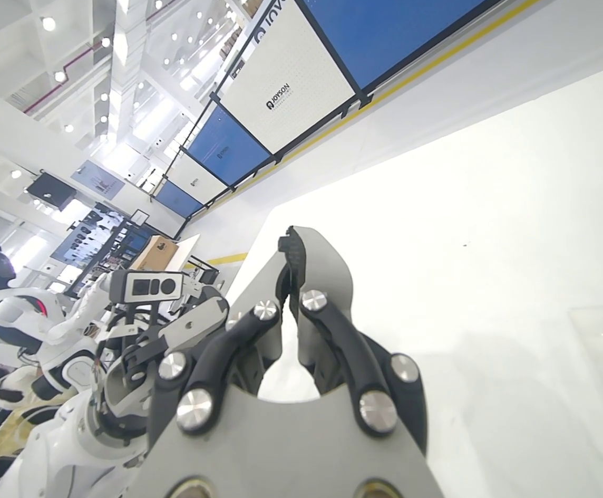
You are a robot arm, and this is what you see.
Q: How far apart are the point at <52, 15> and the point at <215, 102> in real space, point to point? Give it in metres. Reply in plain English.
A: The distance of the point at <52, 15> from the point at <215, 102> is about 2.40 metres.
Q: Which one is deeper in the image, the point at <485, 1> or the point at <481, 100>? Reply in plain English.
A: Comparing the point at <485, 1> and the point at <481, 100>, the more distant object is the point at <485, 1>.
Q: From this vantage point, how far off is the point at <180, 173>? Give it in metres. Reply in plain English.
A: From where the picture was taken, the point at <180, 173> is about 4.31 metres away.
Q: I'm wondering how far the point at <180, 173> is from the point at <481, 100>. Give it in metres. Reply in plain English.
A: The segment joining the point at <481, 100> and the point at <180, 173> has a length of 4.46 metres.
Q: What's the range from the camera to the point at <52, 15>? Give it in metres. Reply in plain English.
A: The picture puts the point at <52, 15> at a depth of 2.96 metres.
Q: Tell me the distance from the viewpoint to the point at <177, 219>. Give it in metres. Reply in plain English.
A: From where the picture was taken, the point at <177, 219> is about 5.08 metres away.
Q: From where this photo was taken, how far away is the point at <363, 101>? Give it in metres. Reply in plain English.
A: From the lens, the point at <363, 101> is about 2.39 metres away.
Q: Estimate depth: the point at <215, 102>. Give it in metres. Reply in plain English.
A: The range from the camera to the point at <215, 102> is 2.90 metres.
